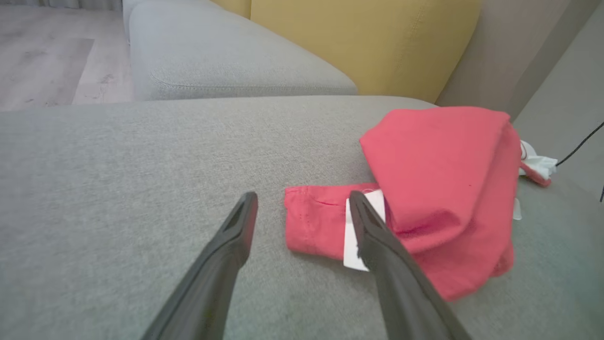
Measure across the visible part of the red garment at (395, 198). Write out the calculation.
Actual span ≈ 16.4 cm
Edges: (285, 190), (513, 207)
Span in pixels = √((513 - 285)² + (207 - 190)²) = 229 px
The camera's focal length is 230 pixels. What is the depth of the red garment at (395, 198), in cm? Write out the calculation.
Depth = focal length × actual span / span in pixels = 230 × 16.4 / 229 = 16.5 cm
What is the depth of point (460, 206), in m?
0.14
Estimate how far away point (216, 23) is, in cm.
77.0
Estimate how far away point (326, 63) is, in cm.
74.6
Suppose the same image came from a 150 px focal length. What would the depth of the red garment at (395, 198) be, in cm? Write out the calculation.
Depth = focal length × actual span / span in pixels = 150 × 16.4 / 229 = 10.7 cm
